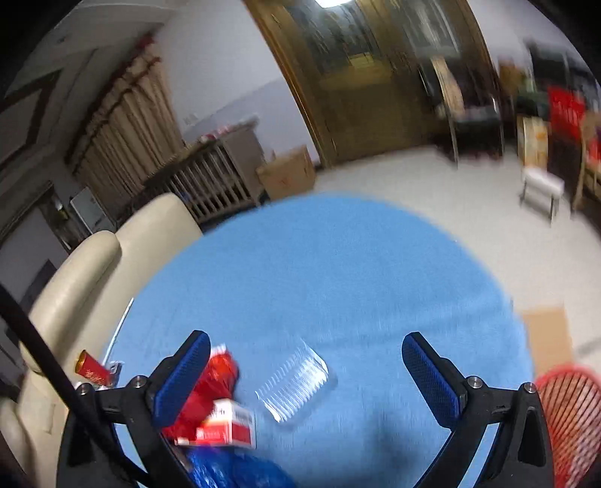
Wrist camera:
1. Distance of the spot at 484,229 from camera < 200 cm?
Yes.
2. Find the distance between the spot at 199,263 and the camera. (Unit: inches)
It's roughly 21.7 in from the lens.
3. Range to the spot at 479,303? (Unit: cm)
Depth: 20.5 cm.
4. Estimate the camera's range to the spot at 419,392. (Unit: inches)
Around 6.8 in.
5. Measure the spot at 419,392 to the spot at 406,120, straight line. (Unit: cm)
approx 256.8 cm
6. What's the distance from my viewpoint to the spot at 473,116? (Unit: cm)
117.3 cm from the camera.
